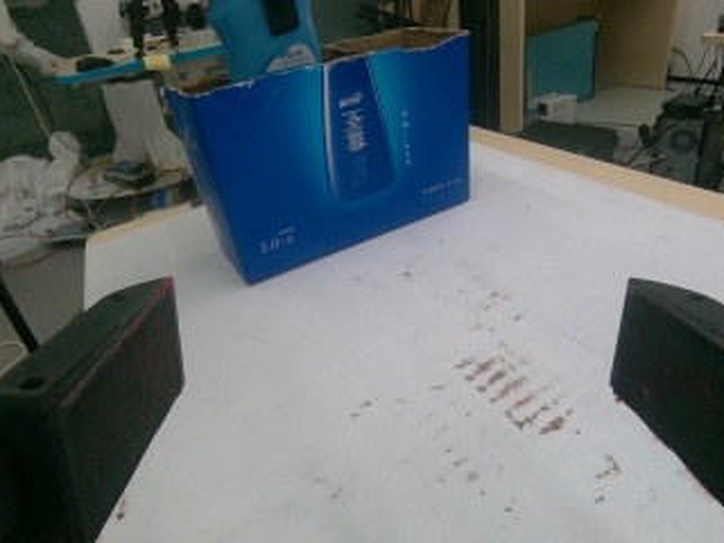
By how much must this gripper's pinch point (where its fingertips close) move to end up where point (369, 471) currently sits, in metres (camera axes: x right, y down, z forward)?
(-0.002, 0.100, 0.148)

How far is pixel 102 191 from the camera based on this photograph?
3282mm

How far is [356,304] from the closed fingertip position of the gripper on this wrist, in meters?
0.284

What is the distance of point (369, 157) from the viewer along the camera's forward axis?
0.449m

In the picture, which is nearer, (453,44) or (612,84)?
(453,44)

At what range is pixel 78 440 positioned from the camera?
0.058m

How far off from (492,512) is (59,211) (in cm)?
386.0

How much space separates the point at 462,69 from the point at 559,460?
13.65 inches

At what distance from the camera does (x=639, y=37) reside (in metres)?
2.500

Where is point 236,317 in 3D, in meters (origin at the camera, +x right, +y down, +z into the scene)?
(-0.106, 0.039, 0.413)

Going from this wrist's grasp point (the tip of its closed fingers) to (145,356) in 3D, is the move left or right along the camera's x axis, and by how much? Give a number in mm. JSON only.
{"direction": "left", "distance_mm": 40}

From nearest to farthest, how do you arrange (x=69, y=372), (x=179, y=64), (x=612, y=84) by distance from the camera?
(x=69, y=372)
(x=179, y=64)
(x=612, y=84)

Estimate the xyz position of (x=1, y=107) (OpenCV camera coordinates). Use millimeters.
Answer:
(-2541, -1156, 3375)

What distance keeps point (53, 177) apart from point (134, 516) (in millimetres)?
3836

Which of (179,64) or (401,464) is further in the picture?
(179,64)

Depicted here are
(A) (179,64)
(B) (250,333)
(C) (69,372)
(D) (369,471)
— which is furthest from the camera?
(A) (179,64)

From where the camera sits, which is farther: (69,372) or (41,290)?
(41,290)

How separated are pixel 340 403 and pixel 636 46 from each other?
2.913 metres

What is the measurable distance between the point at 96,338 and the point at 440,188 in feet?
1.496

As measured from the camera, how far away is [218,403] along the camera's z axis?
328 millimetres

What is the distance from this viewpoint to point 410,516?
0.234 meters

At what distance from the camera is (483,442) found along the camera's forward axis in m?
0.265

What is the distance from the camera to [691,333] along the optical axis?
0.253 ft

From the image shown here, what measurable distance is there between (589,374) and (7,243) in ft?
13.145

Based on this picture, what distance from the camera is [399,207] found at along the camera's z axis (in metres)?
0.484

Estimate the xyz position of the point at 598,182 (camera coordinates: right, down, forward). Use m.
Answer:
(0.246, -0.093, 0.516)

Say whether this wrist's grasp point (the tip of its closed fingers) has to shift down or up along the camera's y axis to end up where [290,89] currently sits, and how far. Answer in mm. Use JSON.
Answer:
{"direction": "up", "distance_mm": 152}
